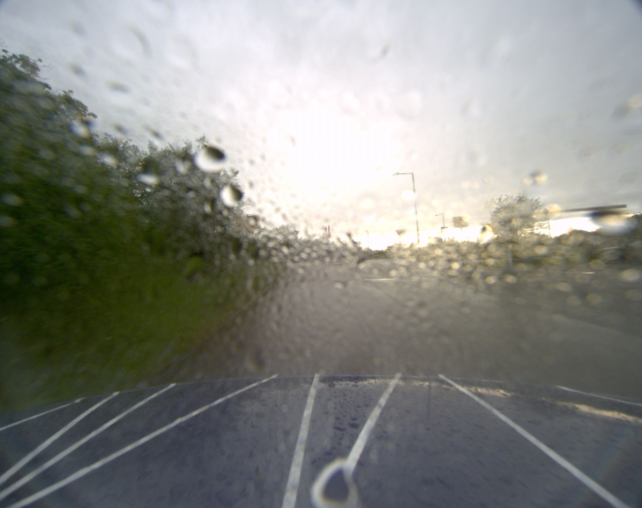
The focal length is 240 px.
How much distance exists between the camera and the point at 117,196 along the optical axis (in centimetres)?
333

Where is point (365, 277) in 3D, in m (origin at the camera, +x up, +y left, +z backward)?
(-1.26, -2.35, -12.80)

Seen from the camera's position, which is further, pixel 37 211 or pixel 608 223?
pixel 608 223

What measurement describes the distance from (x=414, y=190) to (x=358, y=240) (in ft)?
173

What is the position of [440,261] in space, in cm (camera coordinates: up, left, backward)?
(-64, -1020, -2054)

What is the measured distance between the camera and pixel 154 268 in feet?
19.4

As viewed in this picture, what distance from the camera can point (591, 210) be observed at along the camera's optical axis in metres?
8.31

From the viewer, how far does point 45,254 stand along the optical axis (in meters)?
2.81

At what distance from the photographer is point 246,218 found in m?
10.5

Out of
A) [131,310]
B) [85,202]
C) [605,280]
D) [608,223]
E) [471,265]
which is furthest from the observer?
[608,223]

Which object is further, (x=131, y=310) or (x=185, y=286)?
(x=185, y=286)

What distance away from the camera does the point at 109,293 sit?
296 centimetres

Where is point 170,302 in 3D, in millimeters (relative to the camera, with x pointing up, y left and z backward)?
(-1144, 3533, -5635)

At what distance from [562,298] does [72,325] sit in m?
9.99

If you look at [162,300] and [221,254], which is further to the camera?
[221,254]

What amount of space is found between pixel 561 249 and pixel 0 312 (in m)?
37.4

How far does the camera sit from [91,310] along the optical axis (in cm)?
292

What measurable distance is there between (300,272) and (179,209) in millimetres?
8655

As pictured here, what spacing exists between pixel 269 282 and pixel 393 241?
67132 millimetres

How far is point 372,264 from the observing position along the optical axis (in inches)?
818

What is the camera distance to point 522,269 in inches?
503

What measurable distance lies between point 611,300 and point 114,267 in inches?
384

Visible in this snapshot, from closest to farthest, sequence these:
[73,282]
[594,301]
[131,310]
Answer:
1. [73,282]
2. [131,310]
3. [594,301]
